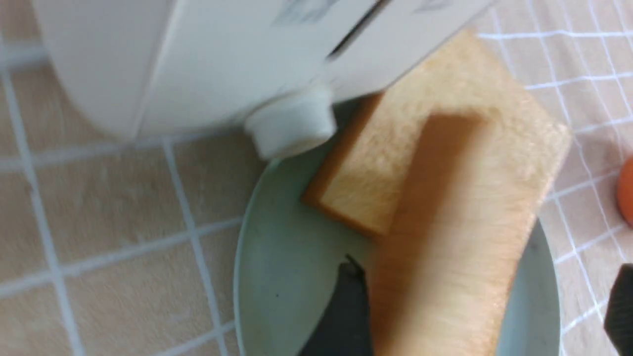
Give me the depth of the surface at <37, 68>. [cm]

16.7 cm

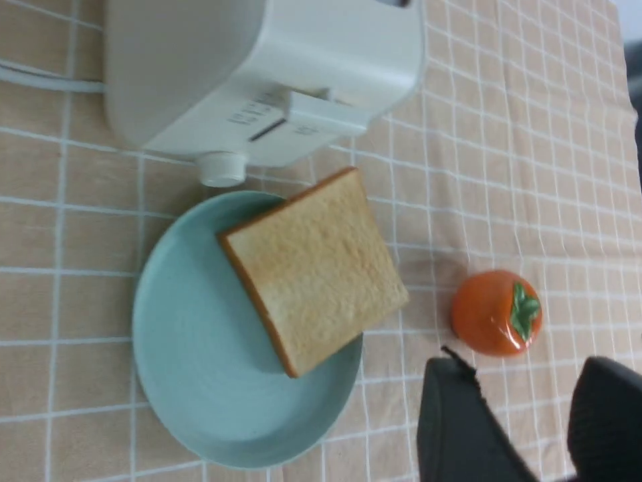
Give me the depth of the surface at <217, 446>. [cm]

38.9 cm

